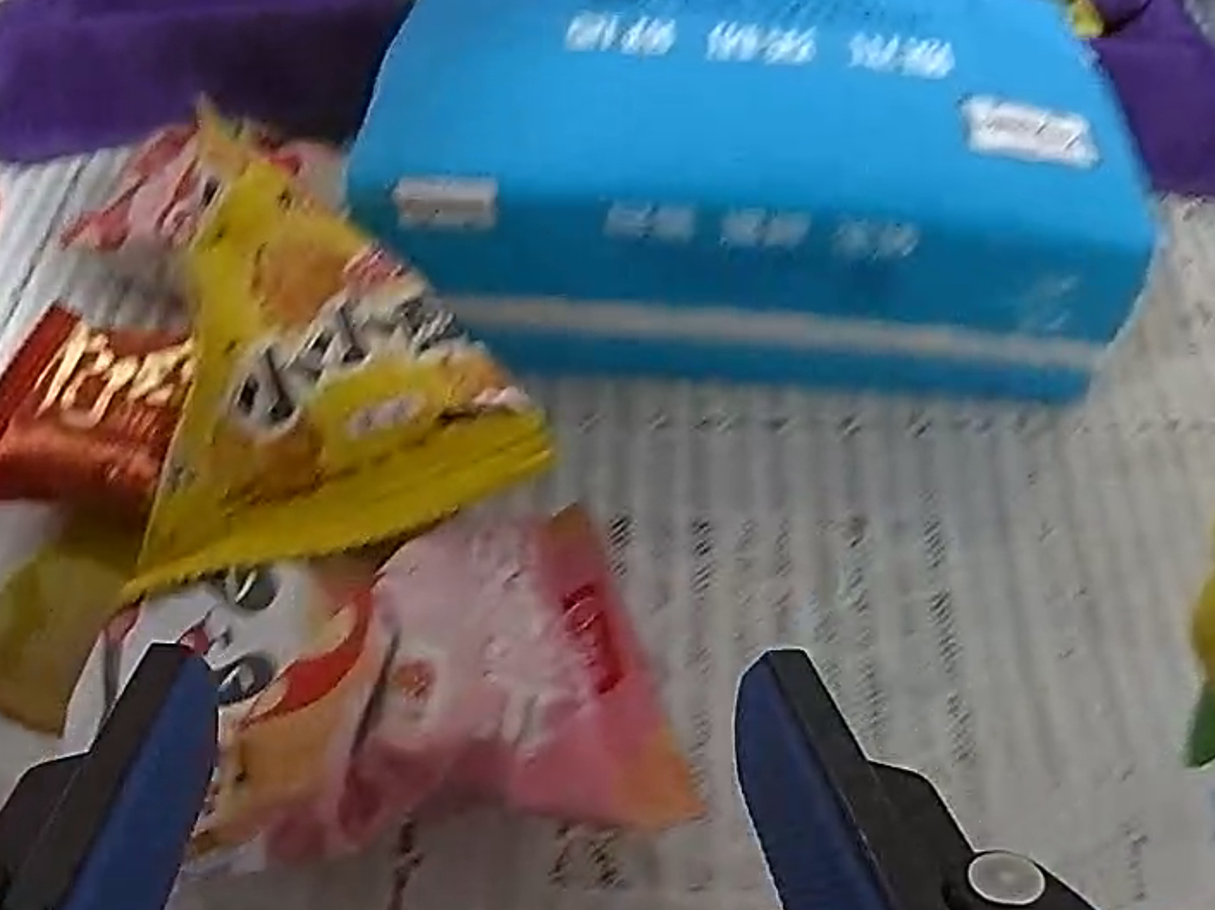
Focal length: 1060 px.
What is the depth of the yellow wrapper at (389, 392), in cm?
16.8
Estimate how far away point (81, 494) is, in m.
0.198
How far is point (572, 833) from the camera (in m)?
0.161
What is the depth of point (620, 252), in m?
0.191
